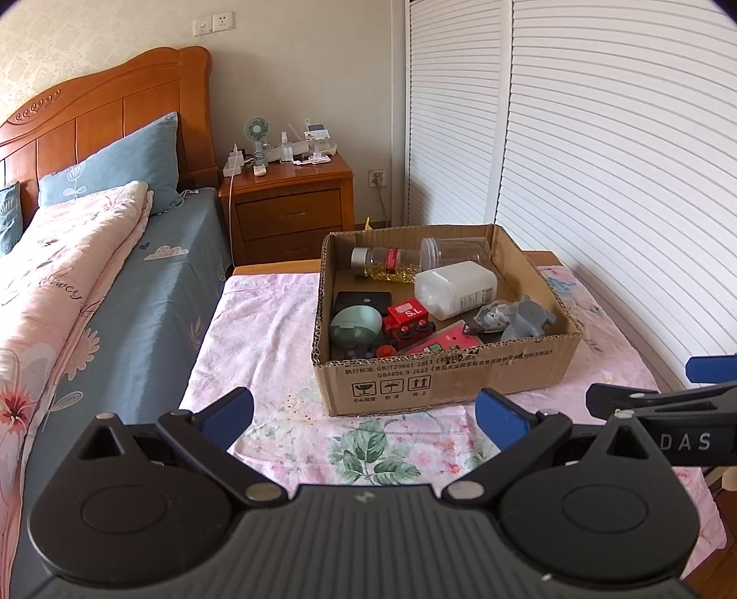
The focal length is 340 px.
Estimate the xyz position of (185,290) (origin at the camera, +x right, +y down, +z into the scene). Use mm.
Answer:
(-410, -42, 709)

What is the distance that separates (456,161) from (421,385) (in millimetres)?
977

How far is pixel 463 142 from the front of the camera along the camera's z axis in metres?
0.97

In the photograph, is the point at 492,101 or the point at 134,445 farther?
the point at 492,101

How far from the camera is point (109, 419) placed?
0.07m

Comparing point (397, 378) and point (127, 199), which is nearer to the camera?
point (397, 378)

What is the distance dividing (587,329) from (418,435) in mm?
273

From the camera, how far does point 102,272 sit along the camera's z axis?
67.1 cm

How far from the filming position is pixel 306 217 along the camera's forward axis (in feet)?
3.91

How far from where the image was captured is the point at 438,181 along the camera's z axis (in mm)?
1231

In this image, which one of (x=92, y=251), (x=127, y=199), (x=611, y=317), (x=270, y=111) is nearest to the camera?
(x=611, y=317)

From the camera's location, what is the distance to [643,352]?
454 millimetres

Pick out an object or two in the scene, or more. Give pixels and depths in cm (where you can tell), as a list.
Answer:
- clear jar [459, 251]
- pink card [442, 343]
- green egg-shaped case [356, 326]: 34.6 cm
- black case [362, 302]
- open cardboard box [442, 383]: 29.4 cm
- floral cloth [286, 433]: 30.3 cm

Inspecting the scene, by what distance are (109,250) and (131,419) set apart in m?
0.54

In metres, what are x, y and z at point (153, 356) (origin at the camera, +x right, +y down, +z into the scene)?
(-0.369, 0.082, 0.511)

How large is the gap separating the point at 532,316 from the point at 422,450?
0.516ft

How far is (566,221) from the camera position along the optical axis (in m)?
0.60

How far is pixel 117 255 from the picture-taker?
29.10 inches
